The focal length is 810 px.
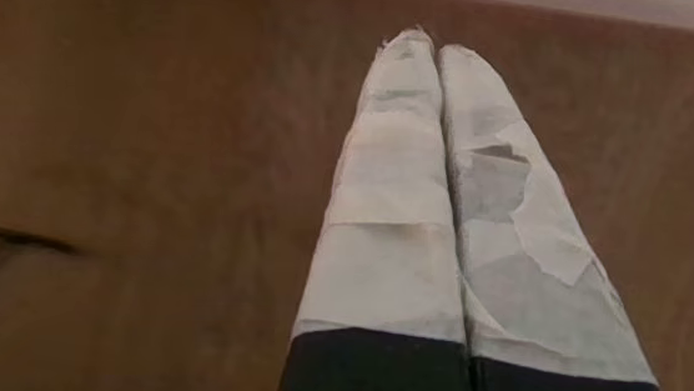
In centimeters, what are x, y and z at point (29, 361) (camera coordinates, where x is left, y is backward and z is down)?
(31.5, -81.9, 16.3)

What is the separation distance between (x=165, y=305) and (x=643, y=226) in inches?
18.96

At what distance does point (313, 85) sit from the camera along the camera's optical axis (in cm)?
84.0

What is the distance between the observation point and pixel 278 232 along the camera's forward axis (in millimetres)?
820

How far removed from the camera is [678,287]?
78.4cm

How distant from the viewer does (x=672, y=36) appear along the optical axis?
2.692 feet

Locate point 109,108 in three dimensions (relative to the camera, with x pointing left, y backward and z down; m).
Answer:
(0.254, -0.854, -0.094)

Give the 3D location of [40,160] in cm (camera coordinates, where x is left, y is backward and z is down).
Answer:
(32.4, -85.0, -3.8)

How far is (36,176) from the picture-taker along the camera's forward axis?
2.782 feet

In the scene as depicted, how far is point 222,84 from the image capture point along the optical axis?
848 millimetres

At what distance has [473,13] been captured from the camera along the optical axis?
0.839m

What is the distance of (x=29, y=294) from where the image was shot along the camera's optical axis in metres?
0.830

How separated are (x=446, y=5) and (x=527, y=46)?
0.097m

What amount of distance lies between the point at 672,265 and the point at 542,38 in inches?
10.33

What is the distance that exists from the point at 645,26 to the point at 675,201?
186 mm

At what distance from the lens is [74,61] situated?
0.864 m

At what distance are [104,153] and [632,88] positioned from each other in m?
0.556

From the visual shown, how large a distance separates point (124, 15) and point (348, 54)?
0.253 meters
